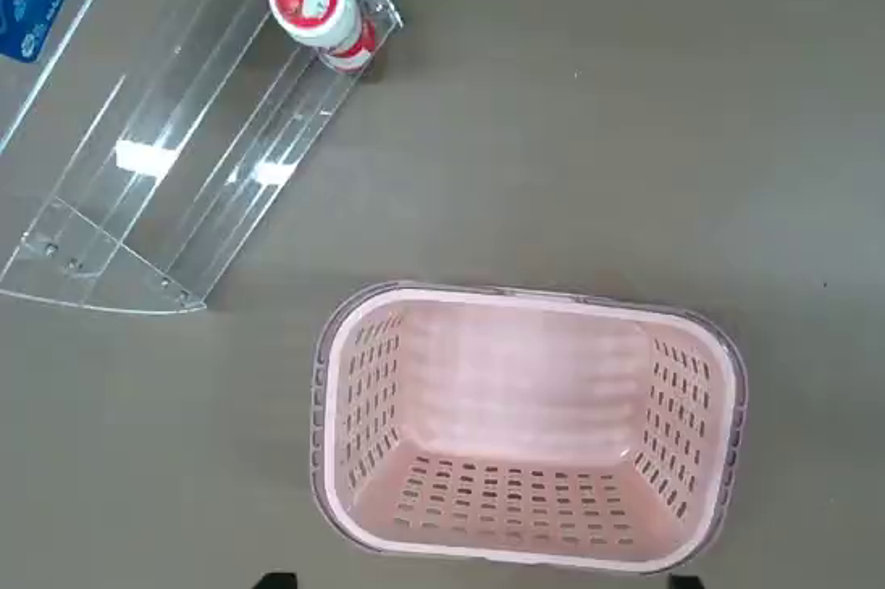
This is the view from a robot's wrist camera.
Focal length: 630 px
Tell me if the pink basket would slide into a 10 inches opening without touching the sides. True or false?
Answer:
True.
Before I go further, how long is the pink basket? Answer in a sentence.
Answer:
I'd put the pink basket at 11.7 inches.
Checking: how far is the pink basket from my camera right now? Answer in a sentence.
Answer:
The camera is 24.1 inches from the pink basket.
